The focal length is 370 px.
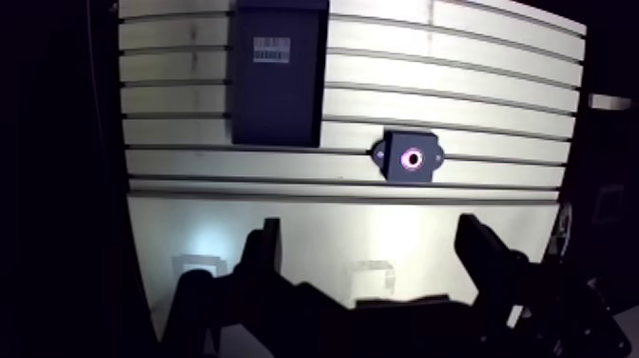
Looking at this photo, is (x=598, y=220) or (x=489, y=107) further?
(x=598, y=220)

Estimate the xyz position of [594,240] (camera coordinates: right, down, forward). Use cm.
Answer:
(188.2, 37.6, 180.6)

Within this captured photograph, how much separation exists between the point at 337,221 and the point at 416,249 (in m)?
0.16

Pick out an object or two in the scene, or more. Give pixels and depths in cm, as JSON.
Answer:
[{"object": "slotted table", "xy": [457, 87], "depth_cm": 51.9}, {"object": "small dark housing", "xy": [409, 158], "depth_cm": 53.6}]

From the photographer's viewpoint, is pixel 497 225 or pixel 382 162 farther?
pixel 497 225

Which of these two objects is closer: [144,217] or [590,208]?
[144,217]

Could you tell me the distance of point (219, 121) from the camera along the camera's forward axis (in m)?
0.53

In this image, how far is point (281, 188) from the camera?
1.865ft

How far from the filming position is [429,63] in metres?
0.51

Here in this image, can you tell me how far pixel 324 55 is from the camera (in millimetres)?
476

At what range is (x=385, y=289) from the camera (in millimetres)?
637

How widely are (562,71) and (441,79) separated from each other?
254 mm

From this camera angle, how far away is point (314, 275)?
2.046 feet

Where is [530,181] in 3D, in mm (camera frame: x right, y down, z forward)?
(415, -2, 584)

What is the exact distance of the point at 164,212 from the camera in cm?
56.1

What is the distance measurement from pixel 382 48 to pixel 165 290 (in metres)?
0.55

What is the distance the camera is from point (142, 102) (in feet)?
1.67

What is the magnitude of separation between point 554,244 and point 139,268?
82.3 centimetres
